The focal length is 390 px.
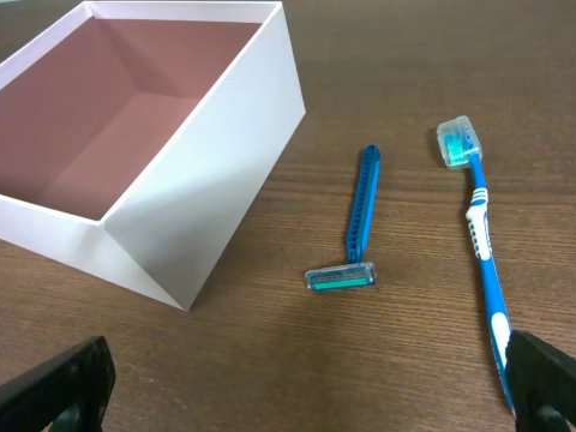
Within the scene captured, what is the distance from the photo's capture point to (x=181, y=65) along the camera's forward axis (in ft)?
1.131

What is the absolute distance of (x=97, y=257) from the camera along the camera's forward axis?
0.706 feet

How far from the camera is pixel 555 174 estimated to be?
9.46 inches

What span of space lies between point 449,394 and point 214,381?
0.392ft

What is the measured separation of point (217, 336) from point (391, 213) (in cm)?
13.2

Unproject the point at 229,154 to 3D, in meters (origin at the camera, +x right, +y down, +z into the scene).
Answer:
(-0.035, -0.038, 0.240)

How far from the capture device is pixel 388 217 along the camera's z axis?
24.9 centimetres

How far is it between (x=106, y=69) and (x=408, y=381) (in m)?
0.364

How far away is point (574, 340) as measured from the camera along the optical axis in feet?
0.599

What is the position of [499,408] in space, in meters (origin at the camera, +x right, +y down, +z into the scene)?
(0.097, 0.088, 0.173)

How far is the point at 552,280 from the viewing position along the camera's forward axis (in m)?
0.202

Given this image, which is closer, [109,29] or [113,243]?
[113,243]

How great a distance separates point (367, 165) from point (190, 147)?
0.409ft

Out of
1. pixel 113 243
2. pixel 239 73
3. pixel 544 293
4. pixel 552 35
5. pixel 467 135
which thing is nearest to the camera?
pixel 113 243

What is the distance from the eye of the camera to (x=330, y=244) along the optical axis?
24.6cm

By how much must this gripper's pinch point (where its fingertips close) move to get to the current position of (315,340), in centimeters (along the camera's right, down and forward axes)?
(1.2, 3.3, 11.6)

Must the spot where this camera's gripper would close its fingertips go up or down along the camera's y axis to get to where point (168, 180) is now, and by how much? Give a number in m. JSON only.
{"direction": "up", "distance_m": 0.052}

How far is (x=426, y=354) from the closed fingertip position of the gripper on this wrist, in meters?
0.125

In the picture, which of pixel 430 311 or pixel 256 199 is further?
pixel 256 199

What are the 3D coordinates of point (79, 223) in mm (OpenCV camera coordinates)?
(-93, 3, 175)

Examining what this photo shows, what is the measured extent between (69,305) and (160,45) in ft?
0.729

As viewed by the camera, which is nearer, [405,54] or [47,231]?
[47,231]

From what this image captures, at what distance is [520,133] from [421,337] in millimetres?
167

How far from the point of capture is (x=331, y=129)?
31.2 centimetres

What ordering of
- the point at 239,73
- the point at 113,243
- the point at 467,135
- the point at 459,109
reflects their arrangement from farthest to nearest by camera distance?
the point at 459,109 → the point at 467,135 → the point at 239,73 → the point at 113,243

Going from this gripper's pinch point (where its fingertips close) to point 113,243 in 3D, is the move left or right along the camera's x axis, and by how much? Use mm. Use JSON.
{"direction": "left", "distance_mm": 82}

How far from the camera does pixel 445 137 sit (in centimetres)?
26.4
